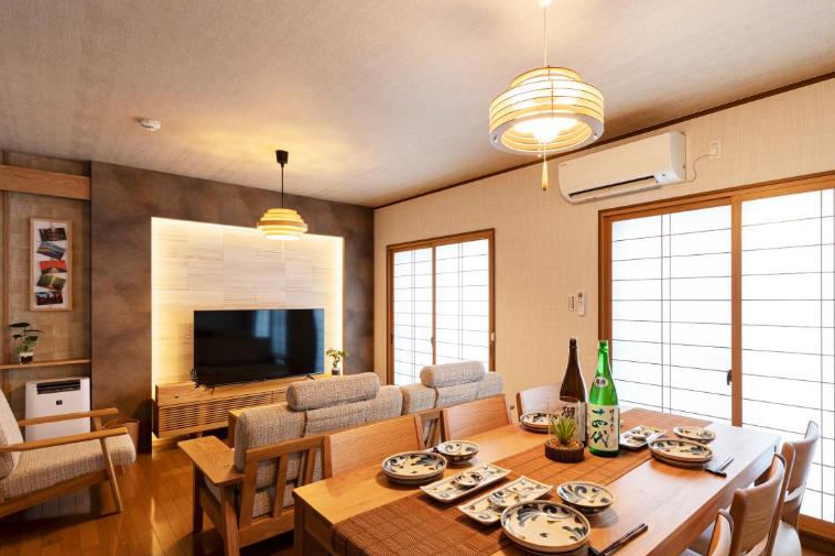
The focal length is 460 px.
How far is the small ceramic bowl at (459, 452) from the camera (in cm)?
169.9
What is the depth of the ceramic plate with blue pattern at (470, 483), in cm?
144.8
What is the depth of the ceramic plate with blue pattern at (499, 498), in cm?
134.6
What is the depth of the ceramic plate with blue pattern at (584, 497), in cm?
134.2
